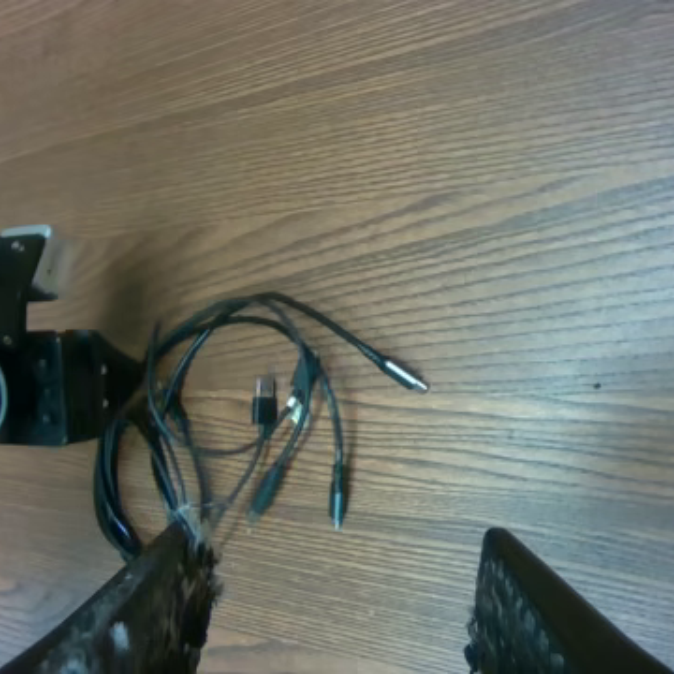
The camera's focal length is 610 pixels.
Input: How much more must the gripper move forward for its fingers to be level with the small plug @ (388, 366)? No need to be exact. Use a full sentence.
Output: Only counting the approach direction, the small plug @ (388, 366) is forward of the fingertip plane by 0.26 m.
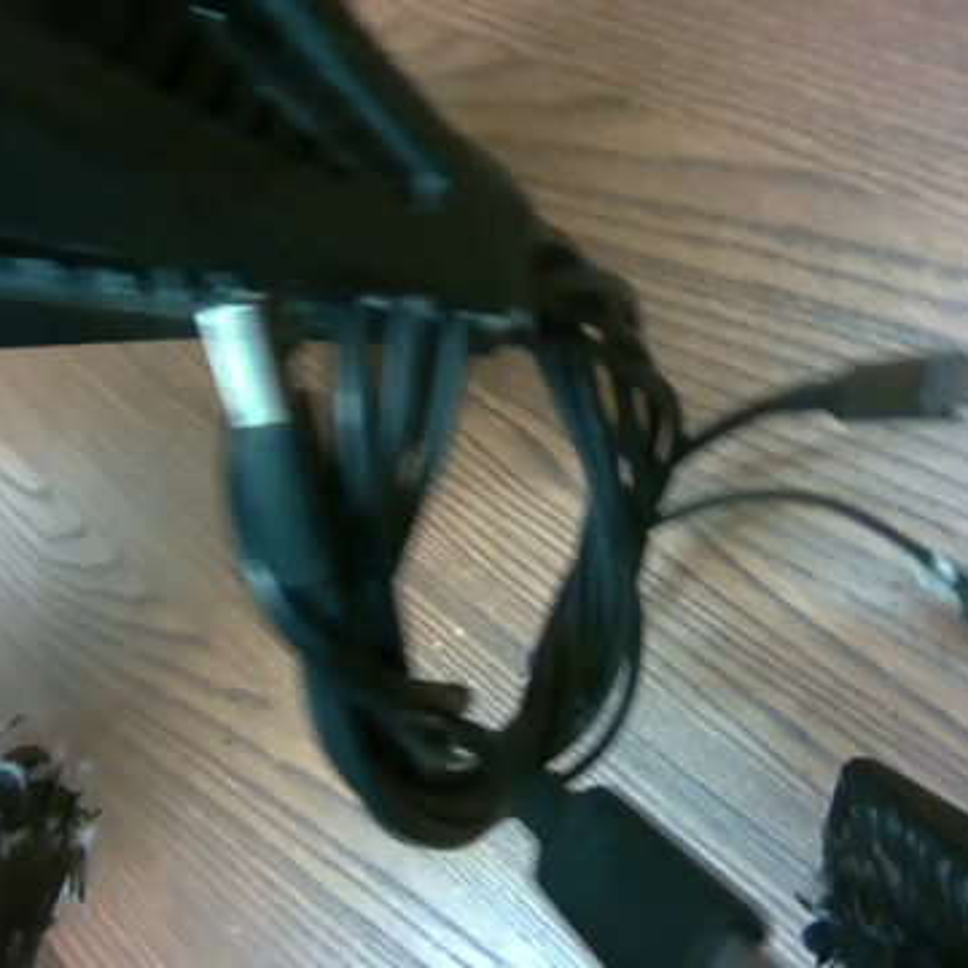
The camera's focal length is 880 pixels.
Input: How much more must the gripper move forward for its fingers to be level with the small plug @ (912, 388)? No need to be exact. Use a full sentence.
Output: Only counting the approach direction, the small plug @ (912, 388) is forward of the fingertip plane by 0.18 m.
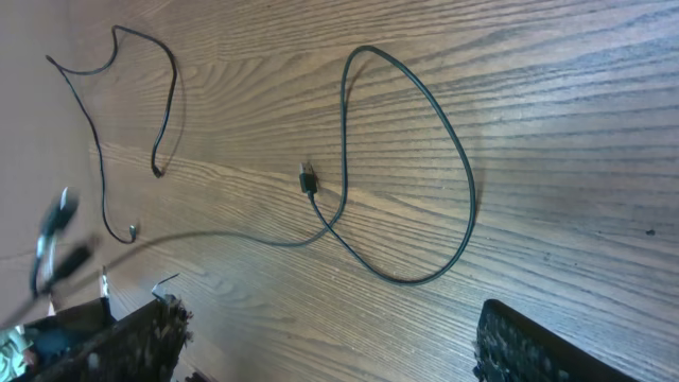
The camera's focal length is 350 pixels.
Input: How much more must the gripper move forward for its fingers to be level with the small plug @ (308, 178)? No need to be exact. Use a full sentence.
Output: Only counting the approach direction, the small plug @ (308, 178) is forward of the fingertip plane by 0.23 m.
